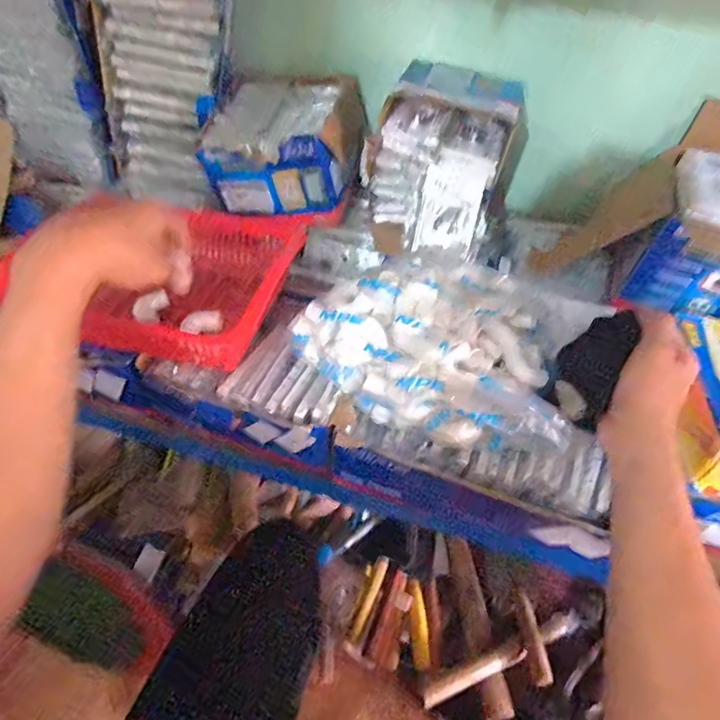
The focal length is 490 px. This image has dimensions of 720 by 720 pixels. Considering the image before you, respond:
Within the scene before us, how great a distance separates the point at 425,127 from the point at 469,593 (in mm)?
795

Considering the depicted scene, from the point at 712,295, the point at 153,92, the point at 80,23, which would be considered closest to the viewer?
the point at 712,295

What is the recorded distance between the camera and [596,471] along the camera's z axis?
17.41 inches

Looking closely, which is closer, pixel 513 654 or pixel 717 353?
pixel 717 353

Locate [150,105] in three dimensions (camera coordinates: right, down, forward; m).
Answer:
(-0.287, -0.349, 0.667)

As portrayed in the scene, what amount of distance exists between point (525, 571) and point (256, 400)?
703 millimetres

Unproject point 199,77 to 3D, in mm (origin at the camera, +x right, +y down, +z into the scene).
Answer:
(-206, -364, 627)

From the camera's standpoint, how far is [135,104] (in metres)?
0.664

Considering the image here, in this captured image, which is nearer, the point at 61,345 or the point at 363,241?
the point at 61,345

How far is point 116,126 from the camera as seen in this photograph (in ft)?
2.228

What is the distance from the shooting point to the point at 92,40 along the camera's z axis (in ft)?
1.962

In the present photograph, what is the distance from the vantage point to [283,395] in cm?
48.9

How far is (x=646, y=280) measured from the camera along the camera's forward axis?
524 mm

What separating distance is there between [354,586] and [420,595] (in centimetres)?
12.0

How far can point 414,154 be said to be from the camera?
0.608 m

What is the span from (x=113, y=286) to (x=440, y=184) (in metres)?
0.392

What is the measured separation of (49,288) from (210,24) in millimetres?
415

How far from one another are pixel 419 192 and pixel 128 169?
447mm

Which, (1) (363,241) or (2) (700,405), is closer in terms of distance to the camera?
(2) (700,405)

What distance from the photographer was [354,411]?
18.42 inches

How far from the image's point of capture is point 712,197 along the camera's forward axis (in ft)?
1.583

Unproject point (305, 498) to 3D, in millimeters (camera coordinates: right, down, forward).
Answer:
(-104, 267, 937)

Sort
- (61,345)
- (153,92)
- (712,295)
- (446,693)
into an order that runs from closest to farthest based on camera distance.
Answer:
(61,345) → (712,295) → (153,92) → (446,693)
